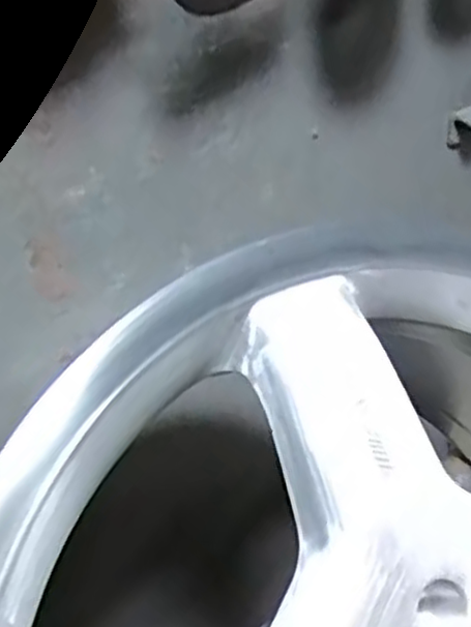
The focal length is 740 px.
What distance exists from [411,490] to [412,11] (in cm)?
40.3

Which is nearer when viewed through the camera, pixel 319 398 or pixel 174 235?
pixel 319 398

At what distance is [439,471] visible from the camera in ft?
1.23

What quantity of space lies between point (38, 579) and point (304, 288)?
7.37 inches

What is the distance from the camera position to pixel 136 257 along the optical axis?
0.58 metres

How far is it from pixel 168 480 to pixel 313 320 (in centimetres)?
49.7

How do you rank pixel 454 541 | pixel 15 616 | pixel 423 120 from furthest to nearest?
1. pixel 423 120
2. pixel 454 541
3. pixel 15 616

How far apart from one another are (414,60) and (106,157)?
0.945 ft

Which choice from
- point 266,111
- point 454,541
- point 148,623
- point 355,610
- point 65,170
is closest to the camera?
point 355,610

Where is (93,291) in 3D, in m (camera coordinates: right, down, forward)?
(-0.104, -0.015, 0.569)

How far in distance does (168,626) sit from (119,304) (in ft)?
1.45

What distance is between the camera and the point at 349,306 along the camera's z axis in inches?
15.42

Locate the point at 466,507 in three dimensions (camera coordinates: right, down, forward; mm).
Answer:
(123, 104, 377)

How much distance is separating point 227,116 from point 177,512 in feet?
1.52

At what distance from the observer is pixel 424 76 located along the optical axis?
0.65m

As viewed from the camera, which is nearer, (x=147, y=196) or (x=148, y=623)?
(x=147, y=196)

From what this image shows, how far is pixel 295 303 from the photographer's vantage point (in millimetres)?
380

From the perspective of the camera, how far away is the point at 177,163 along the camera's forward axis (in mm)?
552

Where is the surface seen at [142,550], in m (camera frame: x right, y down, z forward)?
(-0.106, 0.270, 0.831)

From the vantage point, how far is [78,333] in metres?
0.58

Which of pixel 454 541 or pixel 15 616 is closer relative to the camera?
pixel 15 616

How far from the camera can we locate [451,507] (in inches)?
14.66

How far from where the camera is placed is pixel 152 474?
821 mm
